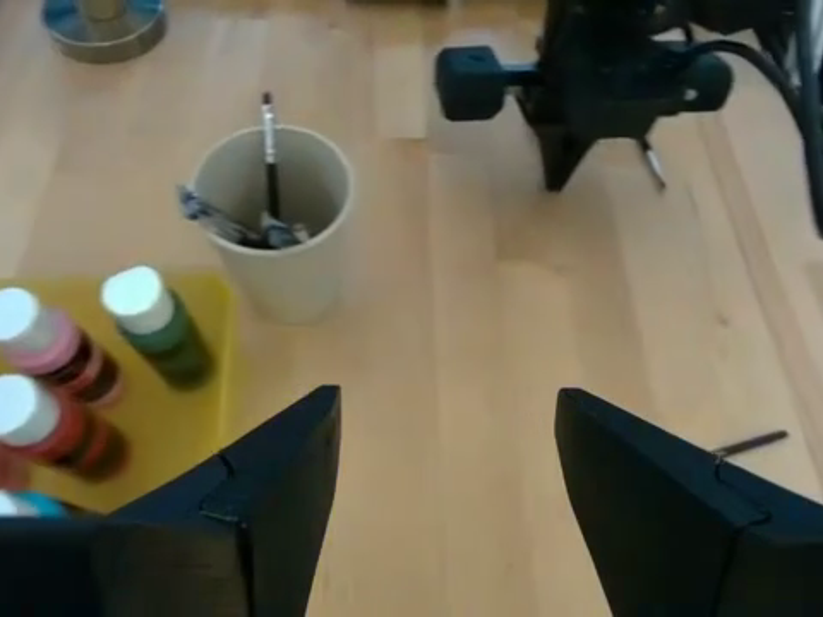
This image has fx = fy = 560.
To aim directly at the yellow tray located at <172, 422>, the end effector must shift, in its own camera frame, down.
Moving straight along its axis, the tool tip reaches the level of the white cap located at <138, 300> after 14.5 centimetres.
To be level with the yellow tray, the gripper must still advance 19.3 centimetres.
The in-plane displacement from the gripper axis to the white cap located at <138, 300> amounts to 13.0 centimetres to the left and 2.6 centimetres down.
